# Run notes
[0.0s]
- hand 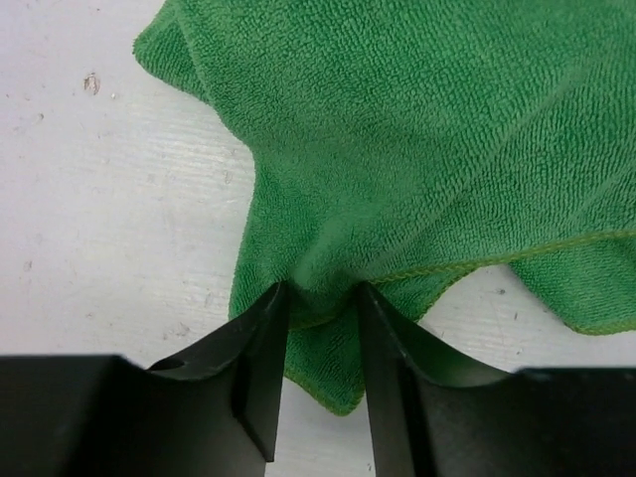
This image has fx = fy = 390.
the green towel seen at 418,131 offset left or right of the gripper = Right 0.025 metres.
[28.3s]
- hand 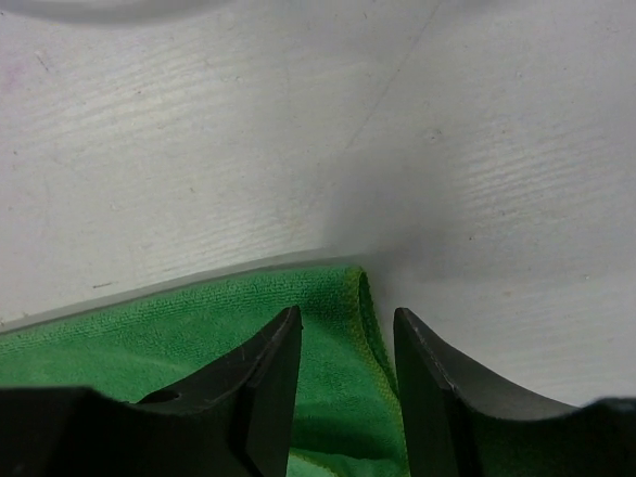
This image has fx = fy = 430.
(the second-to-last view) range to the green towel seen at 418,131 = 0.100 metres.
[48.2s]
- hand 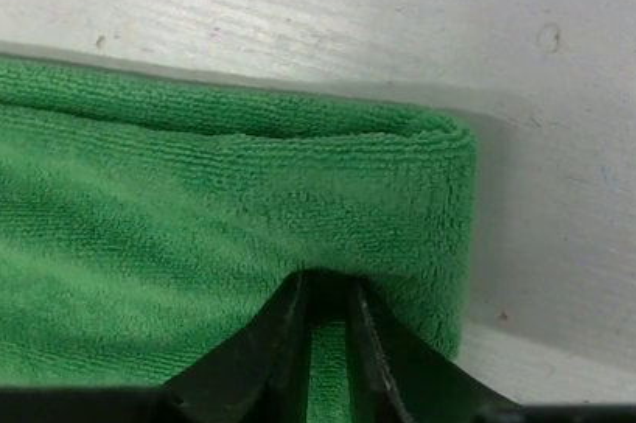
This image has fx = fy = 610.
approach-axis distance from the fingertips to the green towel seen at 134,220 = 0.014 metres.
